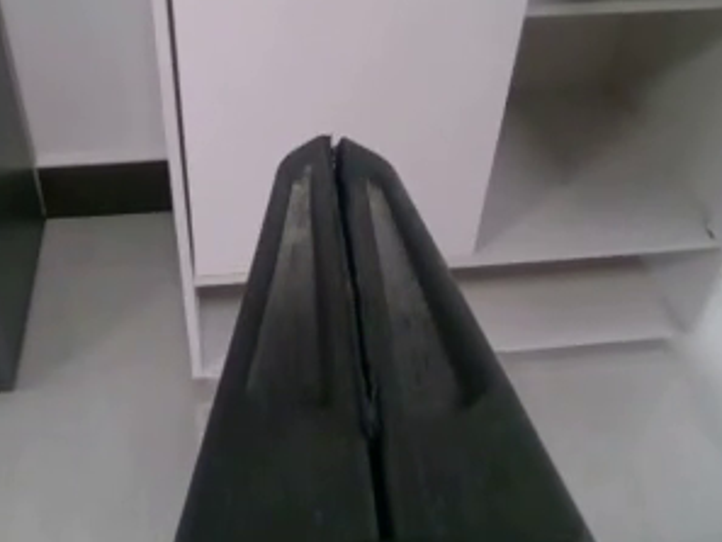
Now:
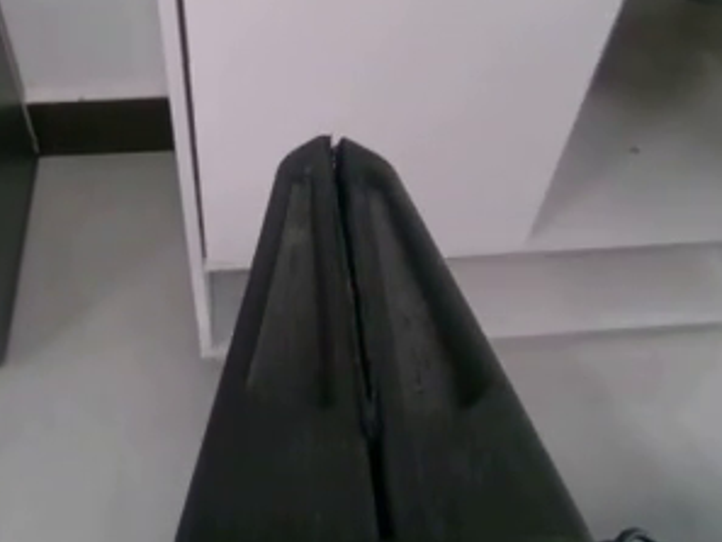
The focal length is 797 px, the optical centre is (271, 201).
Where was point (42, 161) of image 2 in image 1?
[49, 222]
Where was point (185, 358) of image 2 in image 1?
[178, 381]
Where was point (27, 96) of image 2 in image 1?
[38, 160]
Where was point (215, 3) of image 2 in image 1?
[199, 39]
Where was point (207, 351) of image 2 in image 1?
[199, 372]
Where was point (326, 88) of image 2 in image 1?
[292, 112]
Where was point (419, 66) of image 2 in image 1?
[366, 92]
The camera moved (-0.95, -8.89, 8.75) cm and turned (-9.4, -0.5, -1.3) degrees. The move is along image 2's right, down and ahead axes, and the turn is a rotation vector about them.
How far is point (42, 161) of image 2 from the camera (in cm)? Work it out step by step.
Same point in image 1: (49, 222)
Lens distortion: small
Corrected for the turn = (49, 222) rotated by (9.4, 0.5, 1.3) degrees = (55, 86)
Disparity in y = 86 - 161 = -75 px
Pixels from centre = 86 - 201 = -115 px
Depth = (focal length * move down - pixels from centre * move ahead) / disparity = (797 * (-8.89) - (-115) * 8.75) / (-75) = (-7085.33 - (-1006.25)) / (-75) = -6079.08 / (-75) = 81.1 cm
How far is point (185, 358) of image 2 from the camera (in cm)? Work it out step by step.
Same point in image 1: (178, 381)
Lens distortion: small
Corrected for the turn = (178, 381) rotated by (9.4, 0.5, 1.3) degrees = (185, 245)
Disparity in y = 245 - 358 = -113 px
Pixels from centre = 245 - 201 = 44 px
Depth = (focal length * move down - pixels from centre * move ahead) / disparity = (797 * (-8.89) - 44 * 8.75) / (-113) = (-7085.33 - 385) / (-113) = -7470.33 / (-113) = 66.1 cm
